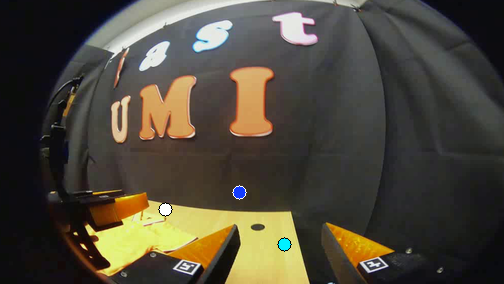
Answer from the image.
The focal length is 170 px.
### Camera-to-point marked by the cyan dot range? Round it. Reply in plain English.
Roughly 42 centimetres from the viewpoint.

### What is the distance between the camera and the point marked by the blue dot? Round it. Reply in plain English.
About 67 centimetres.

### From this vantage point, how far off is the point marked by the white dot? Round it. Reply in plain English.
That's 66 centimetres.

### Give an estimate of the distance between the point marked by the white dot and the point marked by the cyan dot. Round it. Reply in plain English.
I'd say 59 centimetres.

